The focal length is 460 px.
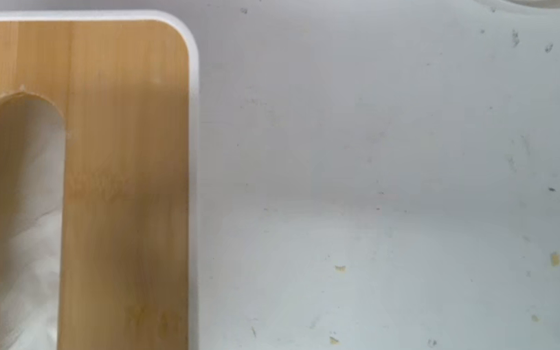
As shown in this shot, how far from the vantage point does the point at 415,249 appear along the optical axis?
0.897ft

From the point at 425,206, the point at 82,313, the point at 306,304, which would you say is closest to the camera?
the point at 82,313

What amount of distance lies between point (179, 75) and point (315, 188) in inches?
5.20

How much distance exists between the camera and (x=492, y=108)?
300mm

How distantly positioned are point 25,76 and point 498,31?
27.1 cm

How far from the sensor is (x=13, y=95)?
135mm

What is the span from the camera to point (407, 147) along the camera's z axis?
11.18 inches

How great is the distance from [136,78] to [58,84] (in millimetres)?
26

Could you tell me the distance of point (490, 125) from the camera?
11.72 inches

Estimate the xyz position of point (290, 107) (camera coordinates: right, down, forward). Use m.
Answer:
(0.004, -0.036, 0.273)

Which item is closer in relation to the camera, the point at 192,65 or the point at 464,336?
the point at 192,65

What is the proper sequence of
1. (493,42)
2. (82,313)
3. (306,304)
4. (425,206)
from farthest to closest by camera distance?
(493,42)
(425,206)
(306,304)
(82,313)

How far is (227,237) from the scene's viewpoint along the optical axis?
9.83 inches

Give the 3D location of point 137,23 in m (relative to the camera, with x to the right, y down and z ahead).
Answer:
(-0.047, -0.048, 0.147)

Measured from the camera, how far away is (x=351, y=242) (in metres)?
0.266

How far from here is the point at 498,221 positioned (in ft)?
0.943

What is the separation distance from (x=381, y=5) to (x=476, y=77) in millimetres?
64

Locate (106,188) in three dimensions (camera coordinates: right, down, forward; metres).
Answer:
(-0.054, 0.004, 0.138)

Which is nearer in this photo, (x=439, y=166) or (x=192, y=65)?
(x=192, y=65)

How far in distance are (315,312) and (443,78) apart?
0.143 m

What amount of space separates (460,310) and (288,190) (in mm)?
97

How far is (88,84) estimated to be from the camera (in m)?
0.141

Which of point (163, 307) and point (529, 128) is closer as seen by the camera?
point (163, 307)
